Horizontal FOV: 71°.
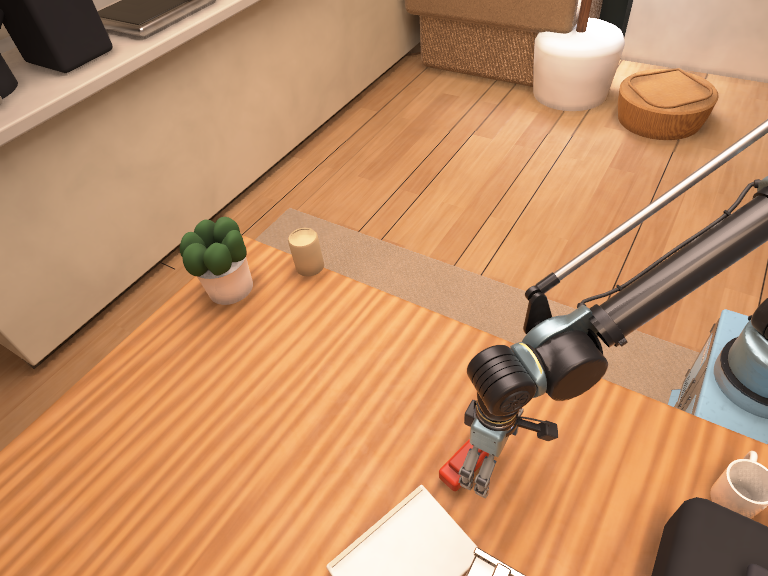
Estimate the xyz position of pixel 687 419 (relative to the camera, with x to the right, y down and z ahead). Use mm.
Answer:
(593, 257, 1049)

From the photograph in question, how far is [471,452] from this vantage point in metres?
0.873

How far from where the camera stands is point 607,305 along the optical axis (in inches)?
30.14

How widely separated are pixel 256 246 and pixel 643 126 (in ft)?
7.840

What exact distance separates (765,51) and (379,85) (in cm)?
231.6

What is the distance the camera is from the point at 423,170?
9.616 feet

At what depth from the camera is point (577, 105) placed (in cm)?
317.6

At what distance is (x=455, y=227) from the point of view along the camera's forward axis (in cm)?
259.4

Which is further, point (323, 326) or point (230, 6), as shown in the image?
point (230, 6)

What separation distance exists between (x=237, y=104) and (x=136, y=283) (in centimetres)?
98.5

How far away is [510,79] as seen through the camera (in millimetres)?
3452

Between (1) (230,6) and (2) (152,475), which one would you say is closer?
(2) (152,475)

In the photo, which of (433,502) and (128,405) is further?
(128,405)

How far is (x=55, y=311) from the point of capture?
2.158 metres

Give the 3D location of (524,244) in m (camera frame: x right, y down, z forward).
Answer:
(0.648, -0.201, 2.475)

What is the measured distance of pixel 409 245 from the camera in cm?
253.5

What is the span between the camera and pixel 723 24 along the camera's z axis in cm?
316.1

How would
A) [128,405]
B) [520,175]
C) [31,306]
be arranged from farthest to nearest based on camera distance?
[520,175]
[31,306]
[128,405]

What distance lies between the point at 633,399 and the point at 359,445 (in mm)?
562

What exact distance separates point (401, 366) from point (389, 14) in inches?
117.40

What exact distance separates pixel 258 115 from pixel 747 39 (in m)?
2.863

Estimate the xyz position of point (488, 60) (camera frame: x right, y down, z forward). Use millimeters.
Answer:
(670, -1460, 3443)

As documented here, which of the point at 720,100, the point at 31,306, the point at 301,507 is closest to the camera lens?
the point at 301,507
